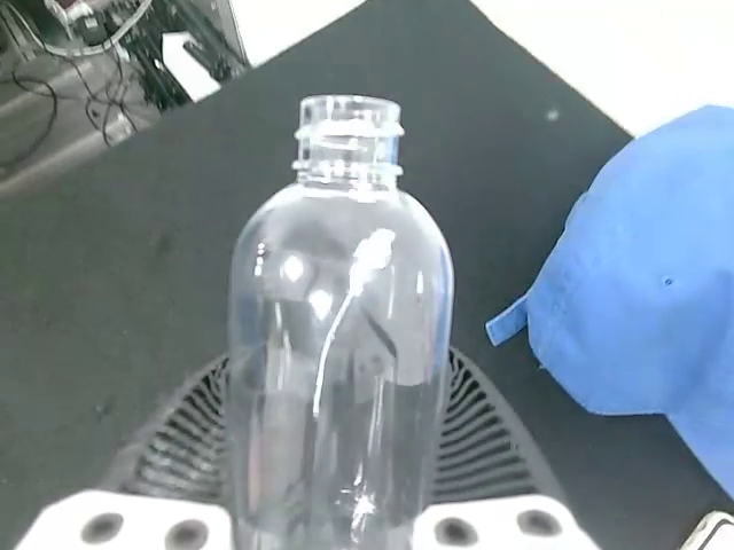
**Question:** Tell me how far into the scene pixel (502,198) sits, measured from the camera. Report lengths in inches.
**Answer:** 14 in.

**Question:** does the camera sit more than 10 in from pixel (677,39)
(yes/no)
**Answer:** Yes.

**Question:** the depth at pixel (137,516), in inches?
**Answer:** 4 in.

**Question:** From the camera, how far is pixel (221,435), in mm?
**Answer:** 117 mm.

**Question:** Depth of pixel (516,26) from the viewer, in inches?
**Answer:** 16 in.

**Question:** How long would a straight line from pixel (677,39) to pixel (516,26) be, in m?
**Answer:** 0.12 m.

